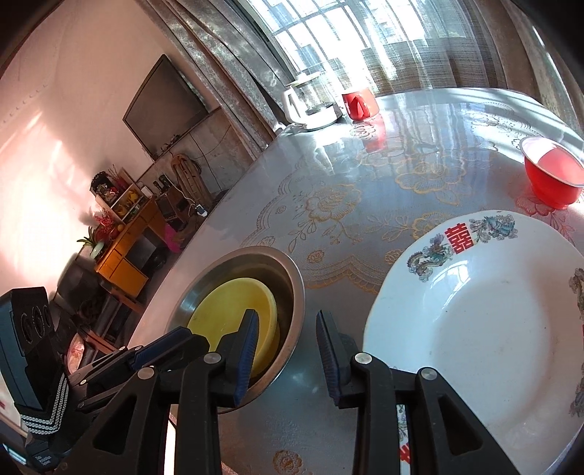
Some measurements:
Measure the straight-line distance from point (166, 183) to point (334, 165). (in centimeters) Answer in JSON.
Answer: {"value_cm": 223.1}
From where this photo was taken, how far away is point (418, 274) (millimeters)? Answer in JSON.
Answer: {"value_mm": 134}
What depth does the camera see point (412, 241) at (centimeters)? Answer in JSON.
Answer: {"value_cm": 20.9}
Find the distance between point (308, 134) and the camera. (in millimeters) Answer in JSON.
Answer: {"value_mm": 605}
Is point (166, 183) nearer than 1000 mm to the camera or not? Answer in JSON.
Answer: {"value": false}
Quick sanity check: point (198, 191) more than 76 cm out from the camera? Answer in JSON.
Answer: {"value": true}
